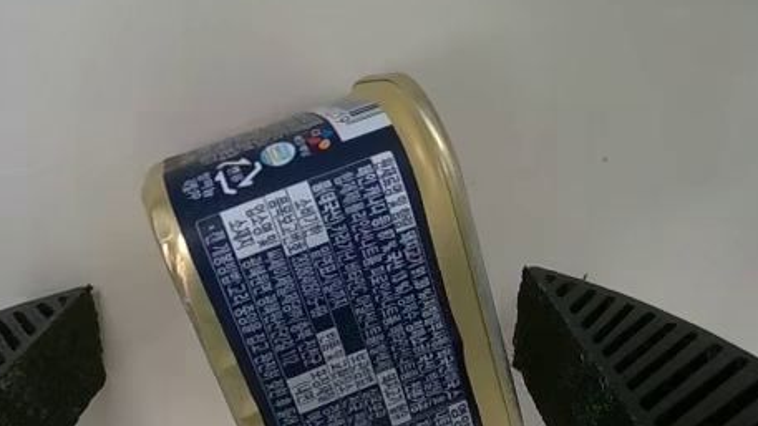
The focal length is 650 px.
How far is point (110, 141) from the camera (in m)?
0.146
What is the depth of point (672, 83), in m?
0.183
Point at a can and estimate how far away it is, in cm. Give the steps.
Location: (317, 237)
Edges: (220, 385), (487, 279)
Apparent span = √((487 - 220)² + (385 - 279)²) = 287 px
Real span ≈ 5.2 cm
Depth = focal length · real span / apparent span = 650 · 5.2 / 287 = 11.8 cm
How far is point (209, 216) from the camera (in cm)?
10.7
